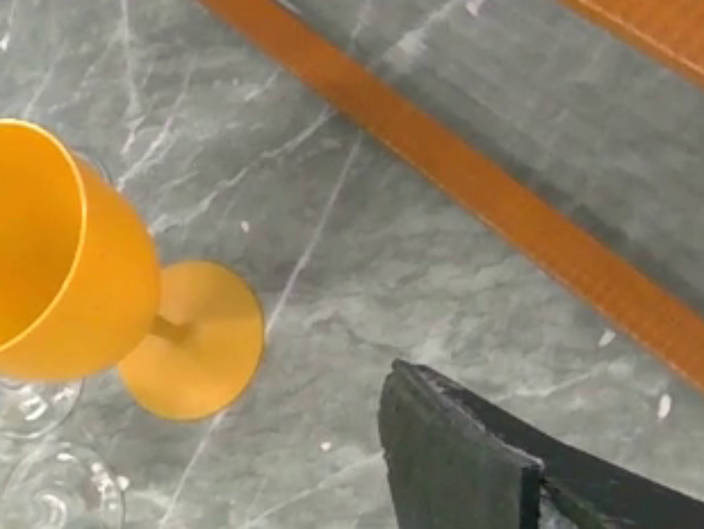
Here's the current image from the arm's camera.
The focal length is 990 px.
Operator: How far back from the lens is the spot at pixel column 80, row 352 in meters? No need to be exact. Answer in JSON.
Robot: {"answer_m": 0.32}
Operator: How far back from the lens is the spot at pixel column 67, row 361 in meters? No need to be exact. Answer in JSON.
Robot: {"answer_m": 0.32}
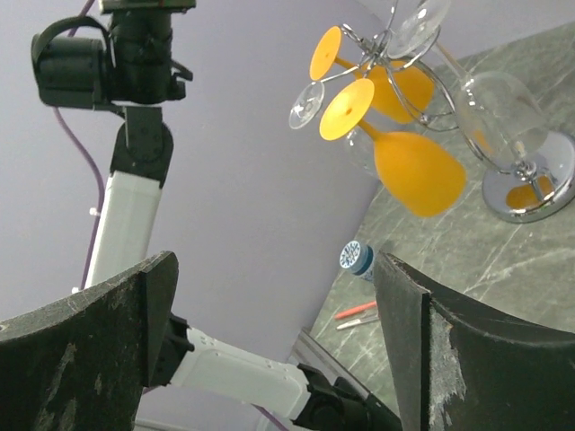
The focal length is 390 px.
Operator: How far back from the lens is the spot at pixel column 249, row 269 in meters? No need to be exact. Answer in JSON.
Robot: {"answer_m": 0.84}
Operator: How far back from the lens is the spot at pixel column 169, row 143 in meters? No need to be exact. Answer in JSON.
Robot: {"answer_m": 0.42}
